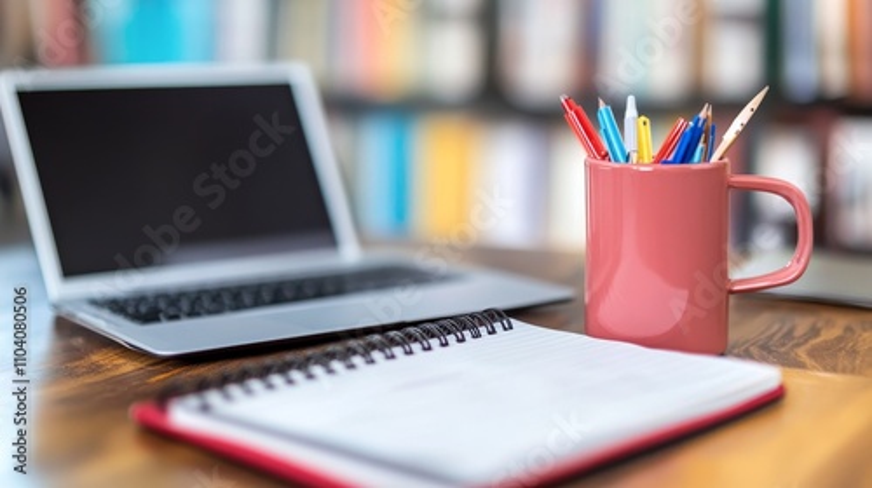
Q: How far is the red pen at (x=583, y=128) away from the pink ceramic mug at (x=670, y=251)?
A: A string stretched from the red pen at (x=583, y=128) to the pink ceramic mug at (x=670, y=251) would measure 85 mm.
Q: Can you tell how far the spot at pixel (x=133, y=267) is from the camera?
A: The depth at the spot at pixel (x=133, y=267) is 1224 mm.
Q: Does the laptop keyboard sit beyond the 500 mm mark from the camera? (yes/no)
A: Yes.
